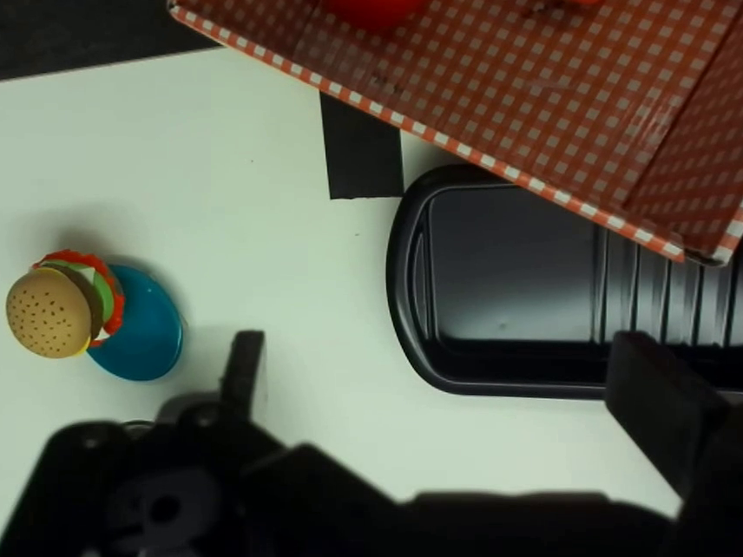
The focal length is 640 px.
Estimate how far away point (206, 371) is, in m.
0.502
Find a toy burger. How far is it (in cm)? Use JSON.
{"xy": [67, 296], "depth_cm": 43.5}
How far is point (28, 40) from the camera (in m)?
1.267
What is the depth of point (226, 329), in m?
0.484
